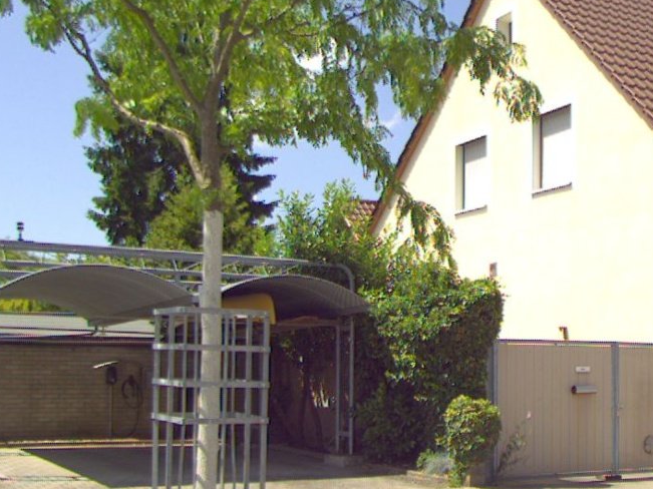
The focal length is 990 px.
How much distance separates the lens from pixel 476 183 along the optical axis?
68.9 feet

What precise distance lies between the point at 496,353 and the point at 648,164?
4544mm

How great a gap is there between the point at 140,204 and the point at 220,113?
4049 cm

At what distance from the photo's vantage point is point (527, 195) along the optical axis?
62.8 ft

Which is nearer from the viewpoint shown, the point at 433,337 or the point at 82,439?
the point at 433,337

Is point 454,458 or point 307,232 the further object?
point 307,232

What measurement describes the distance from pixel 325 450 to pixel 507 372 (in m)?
3.38

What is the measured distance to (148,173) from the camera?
45.9m

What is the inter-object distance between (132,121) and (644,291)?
1197 cm

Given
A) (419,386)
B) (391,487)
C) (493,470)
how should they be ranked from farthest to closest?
(419,386) > (493,470) > (391,487)

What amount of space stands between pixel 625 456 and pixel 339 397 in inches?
188

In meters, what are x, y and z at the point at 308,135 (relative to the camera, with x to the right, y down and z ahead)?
(-0.10, -0.68, 6.72)

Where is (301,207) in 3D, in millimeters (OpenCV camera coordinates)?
(-365, -554, 16143)

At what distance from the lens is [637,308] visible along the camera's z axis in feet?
53.1

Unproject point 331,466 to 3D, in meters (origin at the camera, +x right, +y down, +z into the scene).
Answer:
(0.09, 3.24, 14.80)

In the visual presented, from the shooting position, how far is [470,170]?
2121cm

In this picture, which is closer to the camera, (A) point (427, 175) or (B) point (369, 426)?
(B) point (369, 426)

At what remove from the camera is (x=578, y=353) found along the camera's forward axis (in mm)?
14662

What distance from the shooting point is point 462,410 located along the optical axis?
41.9ft

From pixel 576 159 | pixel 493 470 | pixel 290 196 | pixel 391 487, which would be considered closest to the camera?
pixel 391 487

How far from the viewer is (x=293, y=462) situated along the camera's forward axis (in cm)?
1523

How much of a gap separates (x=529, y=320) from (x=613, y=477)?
16.9ft

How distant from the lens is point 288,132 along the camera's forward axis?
6461mm
